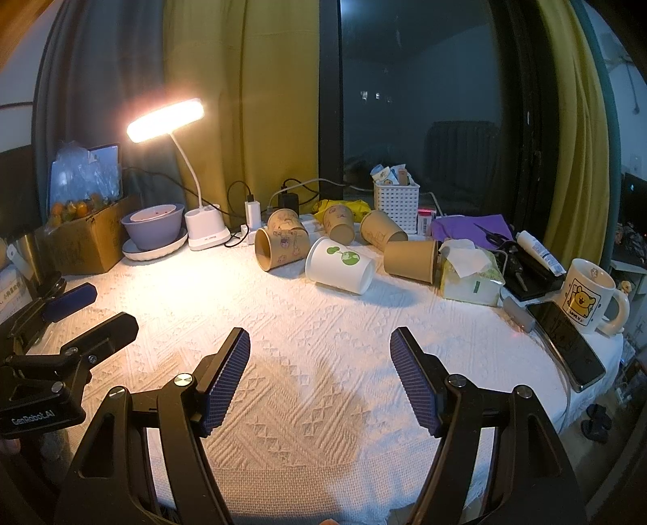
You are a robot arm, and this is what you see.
| far object the white basket @ (396, 204) vs the plate @ (156, 254) | white basket |
| far object the lit desk lamp @ (204, 234) vs the tissue pack @ (469, 279) | lit desk lamp |
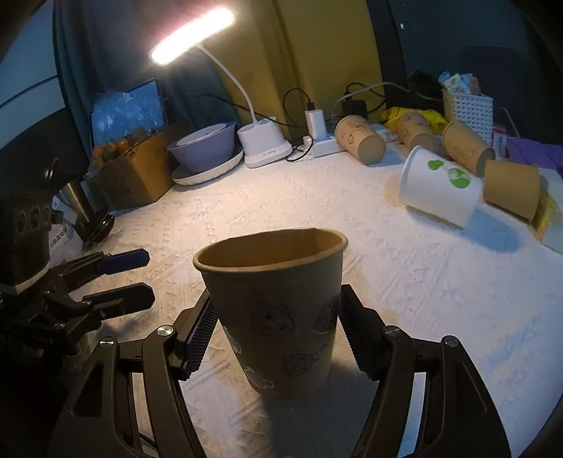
| far object the brown paper cup @ (278, 316) vs the point at (332, 72) | point at (332, 72) |
| far object the cardboard box @ (134, 169) vs the point at (101, 266) | cardboard box @ (134, 169) |
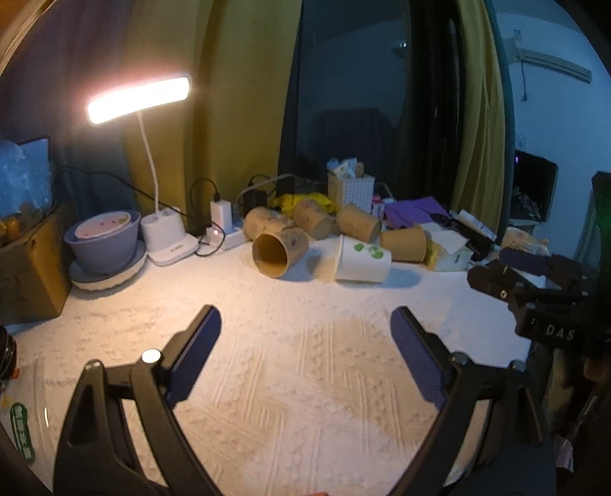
| far object the point at (196, 131) vs the point at (204, 301) | point at (196, 131) |
| far object the point at (178, 80) vs the point at (355, 412) | point at (178, 80) |
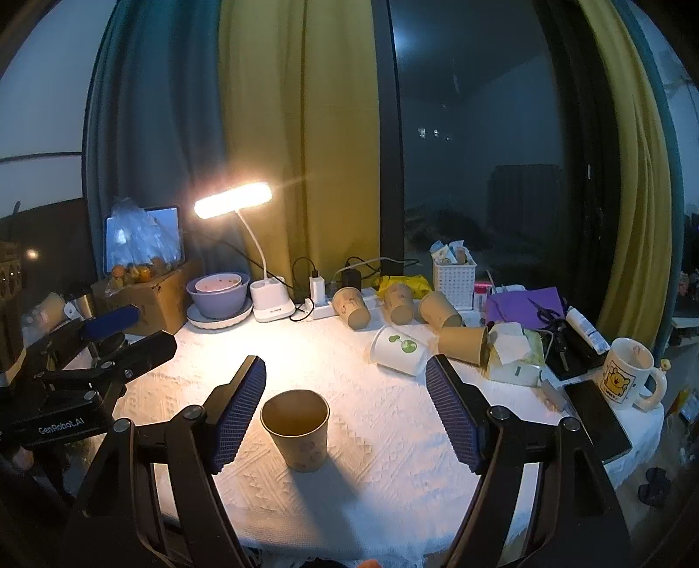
| far object the point at (365, 308) vs the point at (420, 427) | point at (365, 308) |
| far object the point at (261, 344) vs the point at (413, 213) | point at (413, 213) |
